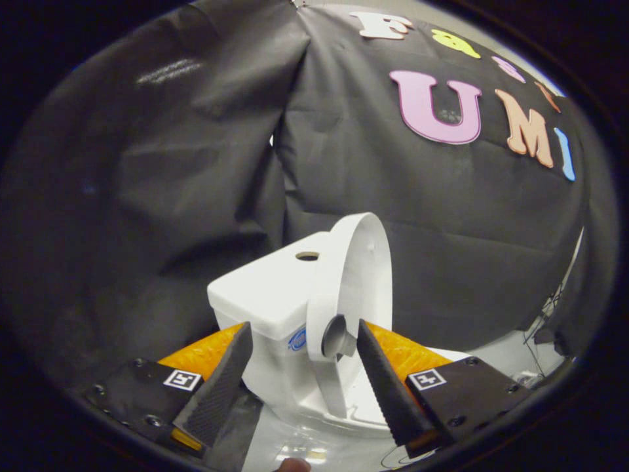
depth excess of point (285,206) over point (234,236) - 23.2 cm
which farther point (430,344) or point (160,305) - point (430,344)
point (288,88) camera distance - 48.9 cm
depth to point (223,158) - 36.8 cm
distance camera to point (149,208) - 24.7 cm
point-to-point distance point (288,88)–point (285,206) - 42.9 cm
